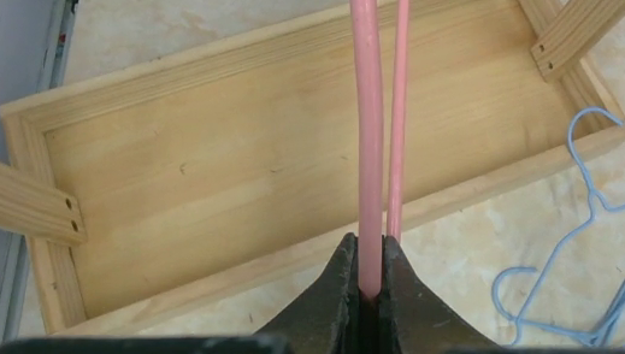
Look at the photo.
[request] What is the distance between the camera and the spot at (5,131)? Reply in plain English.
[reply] Somewhere near 0.511 m.
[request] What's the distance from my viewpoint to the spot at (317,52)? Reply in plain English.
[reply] It's roughly 0.578 m from the lens.
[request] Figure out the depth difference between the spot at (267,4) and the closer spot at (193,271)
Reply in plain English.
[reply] By about 0.098 m.
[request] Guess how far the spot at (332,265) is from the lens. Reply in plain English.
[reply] Around 0.117 m.
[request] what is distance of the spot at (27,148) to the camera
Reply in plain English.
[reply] Depth: 0.511 m.
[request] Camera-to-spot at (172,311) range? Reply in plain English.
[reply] Approximately 0.461 m.
